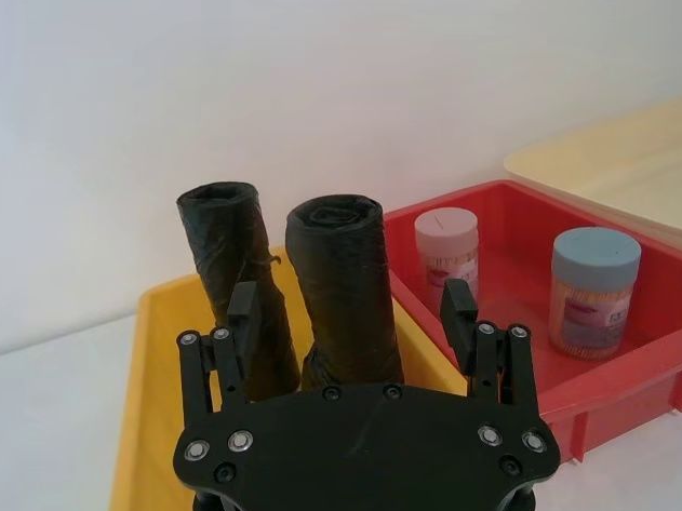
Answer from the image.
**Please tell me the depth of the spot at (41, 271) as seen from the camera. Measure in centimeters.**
39.0 cm

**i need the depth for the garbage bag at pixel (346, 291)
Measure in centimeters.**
20.0 cm

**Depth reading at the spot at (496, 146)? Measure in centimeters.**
54.7 cm

